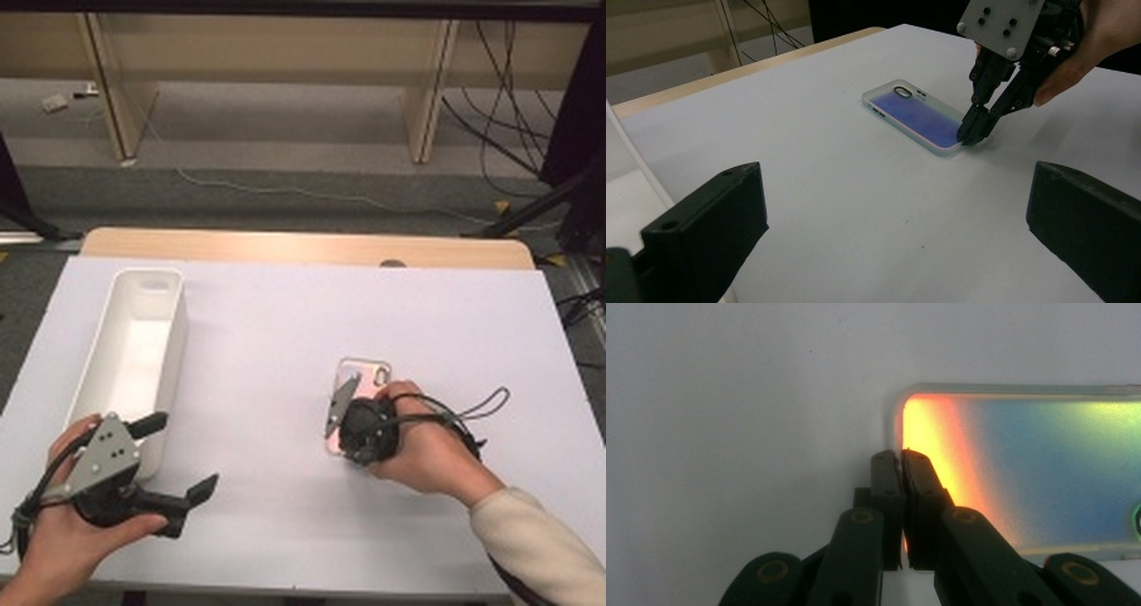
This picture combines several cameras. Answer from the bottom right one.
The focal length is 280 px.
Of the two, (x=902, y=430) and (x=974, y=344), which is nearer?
(x=902, y=430)

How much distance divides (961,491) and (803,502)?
61 mm

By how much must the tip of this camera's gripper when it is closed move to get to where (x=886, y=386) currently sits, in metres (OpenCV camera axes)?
(-0.003, -0.034, 0.000)

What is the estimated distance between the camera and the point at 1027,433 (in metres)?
0.11

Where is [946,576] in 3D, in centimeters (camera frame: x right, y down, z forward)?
(1.8, 3.1, 6.8)

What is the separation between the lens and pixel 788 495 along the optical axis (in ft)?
0.36

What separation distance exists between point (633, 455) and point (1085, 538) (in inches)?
6.82

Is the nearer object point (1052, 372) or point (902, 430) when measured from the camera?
point (902, 430)

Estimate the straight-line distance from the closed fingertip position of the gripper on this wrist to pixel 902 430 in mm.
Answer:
23

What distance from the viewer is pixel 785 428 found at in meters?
0.11

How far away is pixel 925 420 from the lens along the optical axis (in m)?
0.10

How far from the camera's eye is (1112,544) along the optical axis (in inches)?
4.14

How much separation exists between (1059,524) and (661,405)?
0.16 m

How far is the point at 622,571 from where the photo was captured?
101 millimetres

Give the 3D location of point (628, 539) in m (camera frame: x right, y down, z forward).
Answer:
(-0.091, 0.032, 0.101)

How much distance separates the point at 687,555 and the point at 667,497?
0.02 metres

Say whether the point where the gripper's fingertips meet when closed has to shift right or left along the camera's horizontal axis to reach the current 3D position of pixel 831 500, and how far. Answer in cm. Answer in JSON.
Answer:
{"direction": "left", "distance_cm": 2.6}

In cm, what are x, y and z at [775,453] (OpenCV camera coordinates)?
(-3.8, 0.0, 10.7)

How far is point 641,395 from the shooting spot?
0.331ft

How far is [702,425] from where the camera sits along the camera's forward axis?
0.340ft

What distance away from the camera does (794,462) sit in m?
0.11

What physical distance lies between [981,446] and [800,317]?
86 millimetres

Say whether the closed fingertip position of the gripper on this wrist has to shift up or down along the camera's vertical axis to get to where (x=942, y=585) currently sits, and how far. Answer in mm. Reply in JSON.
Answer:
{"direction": "down", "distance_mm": 27}

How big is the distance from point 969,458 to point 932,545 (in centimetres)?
3.8
